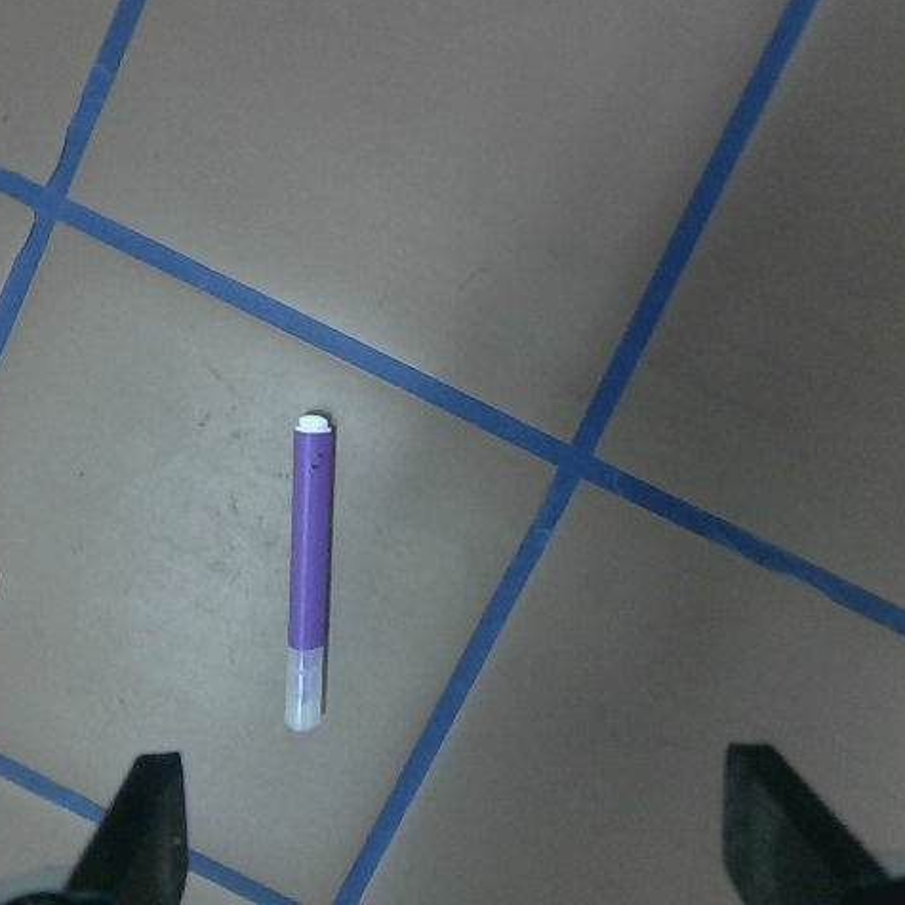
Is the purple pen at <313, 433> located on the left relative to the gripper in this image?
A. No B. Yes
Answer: B
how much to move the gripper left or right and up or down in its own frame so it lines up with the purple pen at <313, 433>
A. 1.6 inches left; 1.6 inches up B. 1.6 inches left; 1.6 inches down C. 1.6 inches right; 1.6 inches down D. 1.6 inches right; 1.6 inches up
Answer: A
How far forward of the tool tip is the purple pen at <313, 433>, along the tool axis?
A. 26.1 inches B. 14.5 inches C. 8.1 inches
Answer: C
